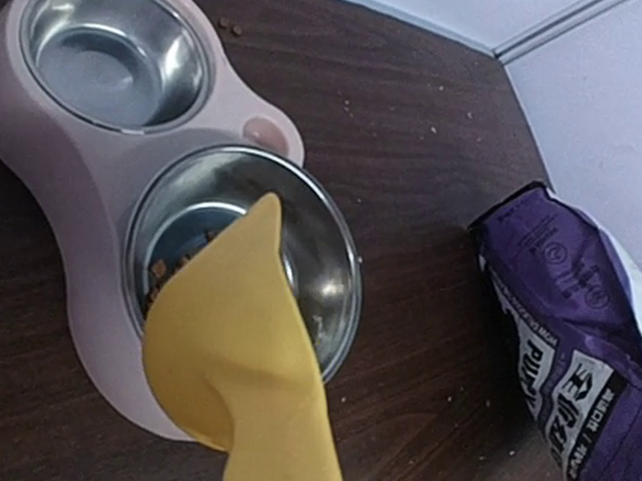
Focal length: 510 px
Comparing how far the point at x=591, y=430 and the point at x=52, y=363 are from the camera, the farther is the point at x=591, y=430.
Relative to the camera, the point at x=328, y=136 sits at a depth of 0.430 meters.
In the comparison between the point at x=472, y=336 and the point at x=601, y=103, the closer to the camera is the point at x=472, y=336.
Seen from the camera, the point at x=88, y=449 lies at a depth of 0.226 meters.
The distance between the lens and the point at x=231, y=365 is 0.113 meters.
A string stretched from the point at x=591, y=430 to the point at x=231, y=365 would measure 0.335 meters.
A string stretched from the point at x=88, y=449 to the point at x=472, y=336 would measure 0.370 meters.
